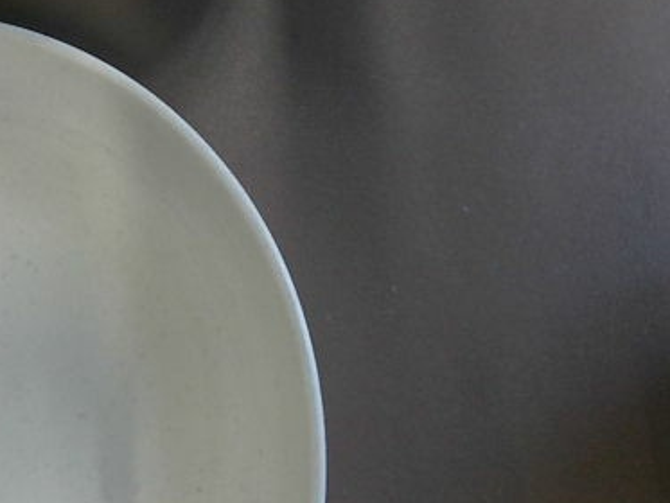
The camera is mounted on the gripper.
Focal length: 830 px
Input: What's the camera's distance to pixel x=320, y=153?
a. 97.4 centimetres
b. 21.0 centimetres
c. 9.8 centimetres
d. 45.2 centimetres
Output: b. 21.0 centimetres
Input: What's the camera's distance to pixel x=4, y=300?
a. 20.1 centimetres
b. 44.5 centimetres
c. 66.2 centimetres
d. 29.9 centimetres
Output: a. 20.1 centimetres
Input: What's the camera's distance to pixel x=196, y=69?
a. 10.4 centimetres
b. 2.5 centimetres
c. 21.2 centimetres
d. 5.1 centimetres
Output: c. 21.2 centimetres
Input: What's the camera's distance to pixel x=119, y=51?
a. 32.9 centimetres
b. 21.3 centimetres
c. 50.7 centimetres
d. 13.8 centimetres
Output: b. 21.3 centimetres
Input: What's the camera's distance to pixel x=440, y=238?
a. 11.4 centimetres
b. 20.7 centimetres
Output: b. 20.7 centimetres
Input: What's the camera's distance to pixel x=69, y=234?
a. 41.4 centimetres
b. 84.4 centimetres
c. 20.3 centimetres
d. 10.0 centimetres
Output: c. 20.3 centimetres
